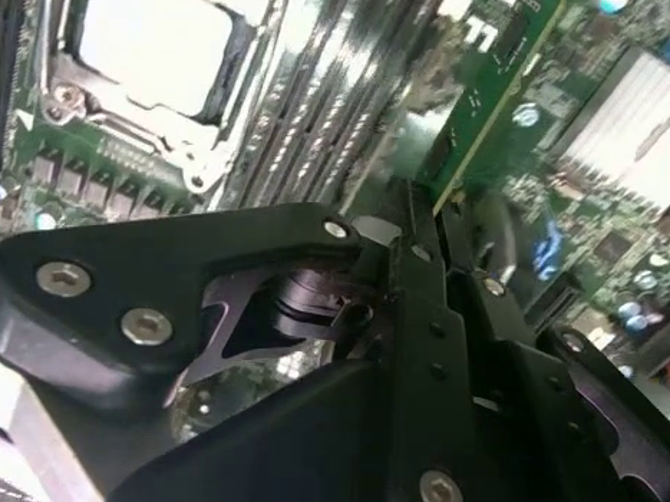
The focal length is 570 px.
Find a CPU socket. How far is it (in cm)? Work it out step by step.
Pixel: (168, 3)
Opposite edges: (41, 24), (277, 63)
Size in the image = sqrt((277 - 41)^2 + (63 - 24)^2) = 239 px
Real size: about 7.9 cm
Distance = focal length * real size / size in the image = 570 * 7.9 / 239 = 18.8 cm
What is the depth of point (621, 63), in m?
0.180
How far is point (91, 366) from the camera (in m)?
0.068
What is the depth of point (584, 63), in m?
0.185
